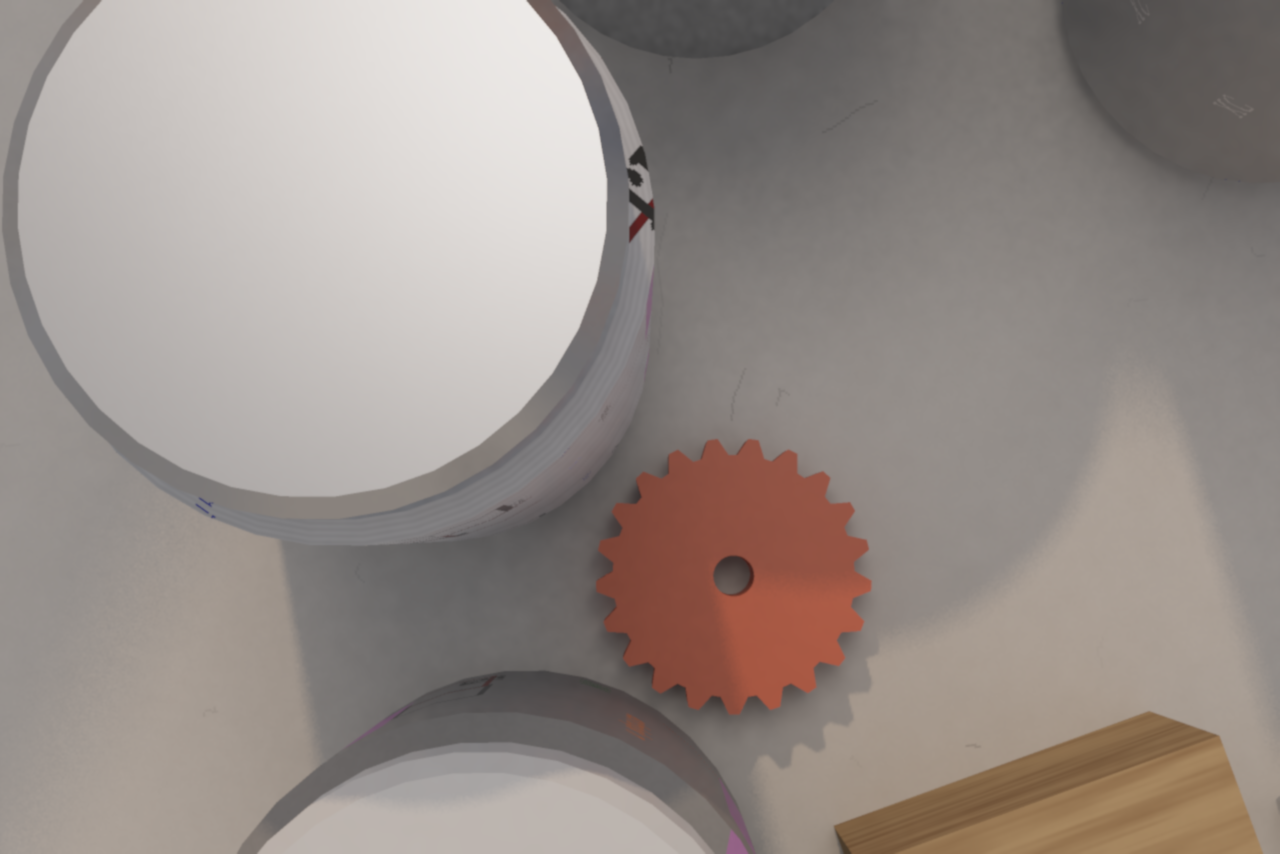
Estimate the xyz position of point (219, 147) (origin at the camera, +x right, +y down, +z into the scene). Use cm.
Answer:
(-3.8, -2.5, 20.0)

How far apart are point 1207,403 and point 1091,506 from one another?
0.02 meters

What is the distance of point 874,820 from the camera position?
0.33m

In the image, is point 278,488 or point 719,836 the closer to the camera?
point 278,488

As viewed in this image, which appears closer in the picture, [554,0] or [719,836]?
[719,836]

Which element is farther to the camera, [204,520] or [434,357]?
[204,520]

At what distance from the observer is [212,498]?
0.655 ft

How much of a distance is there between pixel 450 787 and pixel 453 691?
0.07 metres

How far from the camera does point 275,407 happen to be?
198mm

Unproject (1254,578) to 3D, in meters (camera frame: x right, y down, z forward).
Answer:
(0.095, 0.023, 0.340)

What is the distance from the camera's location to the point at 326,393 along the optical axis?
0.20m

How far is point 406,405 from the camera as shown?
0.20 metres

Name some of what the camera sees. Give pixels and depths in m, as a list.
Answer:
- jar (337, 257): 0.199 m

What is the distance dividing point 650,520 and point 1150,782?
0.08m

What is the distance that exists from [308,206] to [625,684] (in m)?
0.15

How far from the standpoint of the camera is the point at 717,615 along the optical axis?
327 millimetres

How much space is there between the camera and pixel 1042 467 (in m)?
0.34

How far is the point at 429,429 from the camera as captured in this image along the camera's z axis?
0.651ft
